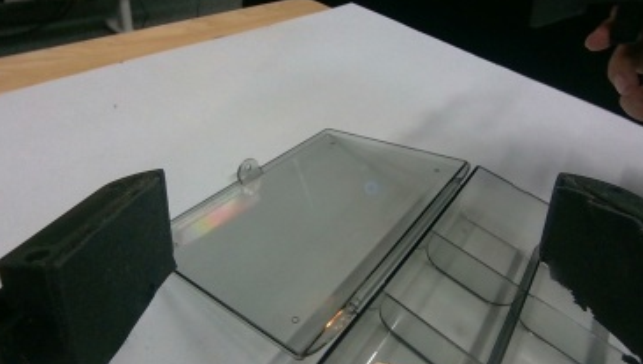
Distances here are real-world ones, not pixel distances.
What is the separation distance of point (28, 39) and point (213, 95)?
5.431 feet

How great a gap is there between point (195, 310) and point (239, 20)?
434 mm

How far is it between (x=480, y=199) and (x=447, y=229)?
5.4 centimetres

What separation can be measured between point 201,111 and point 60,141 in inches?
4.12

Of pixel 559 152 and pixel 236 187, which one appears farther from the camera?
pixel 559 152

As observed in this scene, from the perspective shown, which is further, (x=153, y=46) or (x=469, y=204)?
(x=153, y=46)

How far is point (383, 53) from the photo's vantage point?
48.5 cm

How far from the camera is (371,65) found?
451 millimetres

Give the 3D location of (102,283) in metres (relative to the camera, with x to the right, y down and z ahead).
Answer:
(-0.038, 0.018, 0.066)

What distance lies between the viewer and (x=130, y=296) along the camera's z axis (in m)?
0.07

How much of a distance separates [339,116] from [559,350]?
0.789 feet

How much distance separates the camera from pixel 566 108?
1.537 feet

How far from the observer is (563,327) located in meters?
0.23

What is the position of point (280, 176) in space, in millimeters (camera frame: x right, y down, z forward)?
(-30, -4, 282)

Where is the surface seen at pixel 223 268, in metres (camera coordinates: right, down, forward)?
(-0.055, 0.049, 0.218)

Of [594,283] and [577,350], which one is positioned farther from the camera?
[577,350]

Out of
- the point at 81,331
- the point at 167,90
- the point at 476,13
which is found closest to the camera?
the point at 81,331

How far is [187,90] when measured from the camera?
13.51 inches

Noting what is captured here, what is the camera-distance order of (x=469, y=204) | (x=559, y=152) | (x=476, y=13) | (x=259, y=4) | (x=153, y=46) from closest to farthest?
(x=469, y=204), (x=559, y=152), (x=153, y=46), (x=476, y=13), (x=259, y=4)

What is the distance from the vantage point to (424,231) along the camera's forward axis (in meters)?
0.21

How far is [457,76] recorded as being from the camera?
1.556 ft

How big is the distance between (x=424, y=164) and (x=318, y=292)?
161 millimetres

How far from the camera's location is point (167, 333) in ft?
0.61
